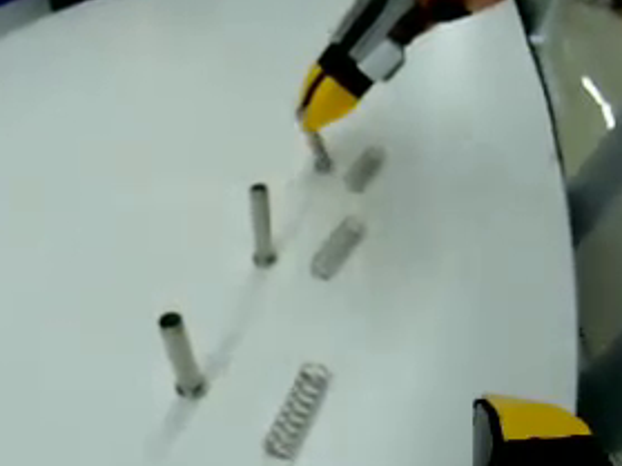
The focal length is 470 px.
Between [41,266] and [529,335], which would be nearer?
[529,335]

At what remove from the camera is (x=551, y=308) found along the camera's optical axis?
281 mm

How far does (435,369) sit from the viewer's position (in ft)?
0.829

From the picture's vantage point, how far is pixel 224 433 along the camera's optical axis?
0.222m

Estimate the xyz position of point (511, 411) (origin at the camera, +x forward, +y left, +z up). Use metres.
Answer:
(0.104, -0.051, -0.044)

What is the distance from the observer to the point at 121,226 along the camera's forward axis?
13.61 inches

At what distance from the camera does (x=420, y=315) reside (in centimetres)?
28.3

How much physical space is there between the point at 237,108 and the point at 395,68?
230 mm

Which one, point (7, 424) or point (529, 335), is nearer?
point (7, 424)

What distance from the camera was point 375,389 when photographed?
244 mm

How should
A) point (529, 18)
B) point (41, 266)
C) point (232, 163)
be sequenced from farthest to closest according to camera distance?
point (529, 18)
point (232, 163)
point (41, 266)

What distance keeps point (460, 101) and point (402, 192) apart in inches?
7.98

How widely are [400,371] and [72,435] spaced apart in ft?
0.586

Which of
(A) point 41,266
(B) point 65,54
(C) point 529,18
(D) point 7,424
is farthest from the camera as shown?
(C) point 529,18

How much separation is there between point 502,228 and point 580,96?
2468 millimetres

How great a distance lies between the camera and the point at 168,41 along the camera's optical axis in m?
0.731

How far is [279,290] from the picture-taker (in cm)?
29.9

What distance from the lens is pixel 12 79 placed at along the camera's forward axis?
2.097 ft

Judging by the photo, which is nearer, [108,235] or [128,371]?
[128,371]

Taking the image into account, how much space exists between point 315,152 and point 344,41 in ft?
0.315

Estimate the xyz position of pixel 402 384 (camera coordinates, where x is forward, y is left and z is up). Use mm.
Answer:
(246, -52, -82)

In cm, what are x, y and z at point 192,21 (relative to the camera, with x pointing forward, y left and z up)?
(83.2, 21.8, 41.2)

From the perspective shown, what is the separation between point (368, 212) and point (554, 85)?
2.576 feet
